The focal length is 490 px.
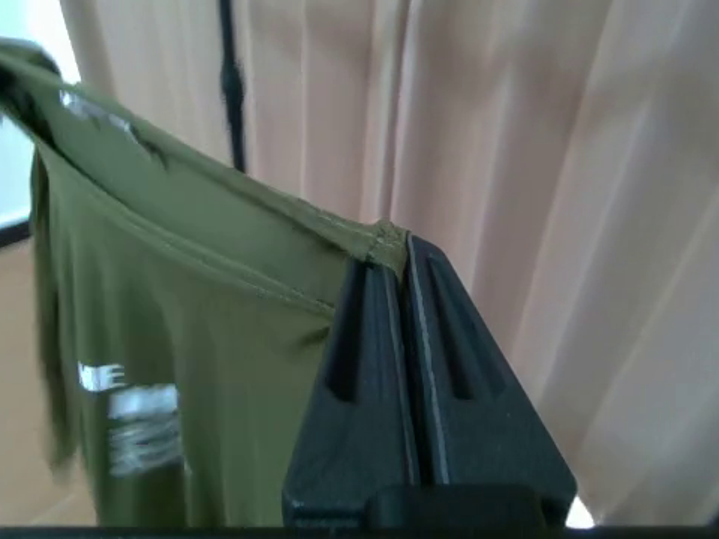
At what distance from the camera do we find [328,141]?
0.885m

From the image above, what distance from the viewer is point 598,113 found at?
643 mm

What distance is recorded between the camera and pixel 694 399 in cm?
75.5

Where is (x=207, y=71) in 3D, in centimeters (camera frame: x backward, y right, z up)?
(-98.8, -30.8, 40.3)

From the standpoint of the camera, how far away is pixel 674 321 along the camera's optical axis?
71.3cm

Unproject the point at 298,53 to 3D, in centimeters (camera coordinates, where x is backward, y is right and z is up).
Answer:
(-84.7, -10.5, 37.6)

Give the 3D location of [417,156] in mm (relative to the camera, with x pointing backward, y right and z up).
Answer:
(-795, 94, 183)

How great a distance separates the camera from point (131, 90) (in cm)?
115.6

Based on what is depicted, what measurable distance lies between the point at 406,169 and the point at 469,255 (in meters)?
0.182

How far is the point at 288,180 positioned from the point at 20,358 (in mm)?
860

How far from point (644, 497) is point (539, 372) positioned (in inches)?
12.27

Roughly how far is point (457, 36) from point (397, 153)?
0.648 ft

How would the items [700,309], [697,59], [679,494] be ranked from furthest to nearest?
[679,494], [700,309], [697,59]

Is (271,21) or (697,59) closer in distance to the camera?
(697,59)

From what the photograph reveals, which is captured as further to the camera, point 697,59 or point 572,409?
point 572,409

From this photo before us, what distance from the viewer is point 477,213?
79.5 centimetres

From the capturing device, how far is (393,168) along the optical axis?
2.758 ft

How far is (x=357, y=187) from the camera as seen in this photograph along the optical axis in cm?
93.2

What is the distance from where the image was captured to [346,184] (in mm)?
932

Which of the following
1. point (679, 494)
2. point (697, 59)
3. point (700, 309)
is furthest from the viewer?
point (679, 494)

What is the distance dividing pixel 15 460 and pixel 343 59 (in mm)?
1058

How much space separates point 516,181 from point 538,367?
0.377m
